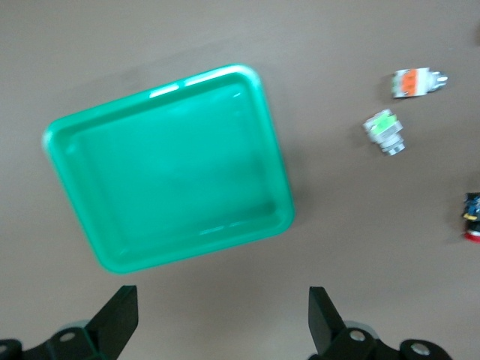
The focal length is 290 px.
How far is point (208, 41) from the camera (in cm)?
41.8
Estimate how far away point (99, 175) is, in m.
0.474
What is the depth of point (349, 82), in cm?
43.1
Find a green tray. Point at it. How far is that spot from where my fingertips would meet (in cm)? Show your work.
Where the fingertips would meet: pixel (224, 293), depth ≈ 16.4 cm
Green tray: pixel (170, 170), depth ≈ 47.0 cm
Forward = object depth - fingertip depth = 47.0 - 16.4 = 30.6 cm
Right of the fingertips ≈ -10.6 cm
Down from the fingertips ≈ -8.3 cm
Distance = √(forward² + right² + down²) = √(30.6² + (-10.6)² + (-8.3)²) = 33.4 cm
